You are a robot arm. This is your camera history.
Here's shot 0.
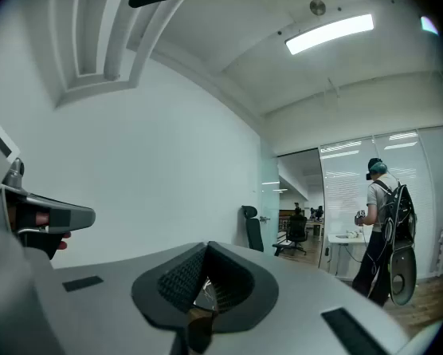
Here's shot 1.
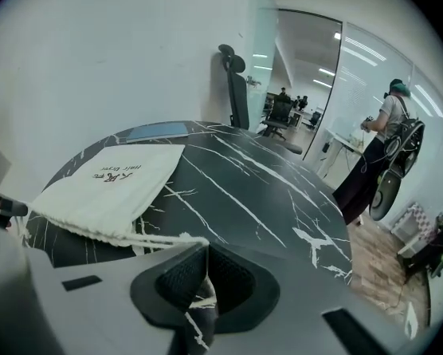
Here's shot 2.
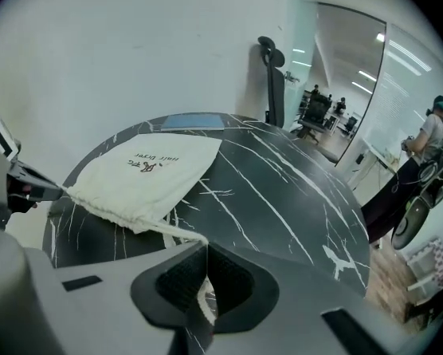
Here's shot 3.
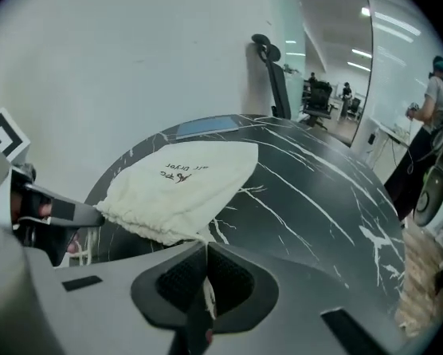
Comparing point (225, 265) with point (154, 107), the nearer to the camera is point (225, 265).
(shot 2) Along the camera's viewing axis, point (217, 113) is 0.53 m out.
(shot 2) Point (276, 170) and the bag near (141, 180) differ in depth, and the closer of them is the bag near (141, 180).
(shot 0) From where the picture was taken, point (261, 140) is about 2.29 m away.
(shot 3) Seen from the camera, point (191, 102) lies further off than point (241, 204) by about 0.34 m.
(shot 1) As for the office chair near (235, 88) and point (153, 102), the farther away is the office chair near (235, 88).
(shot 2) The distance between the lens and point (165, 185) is 0.17 m.
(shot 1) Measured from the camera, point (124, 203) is 0.13 m away.
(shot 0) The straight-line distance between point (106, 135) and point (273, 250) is 2.97 m.
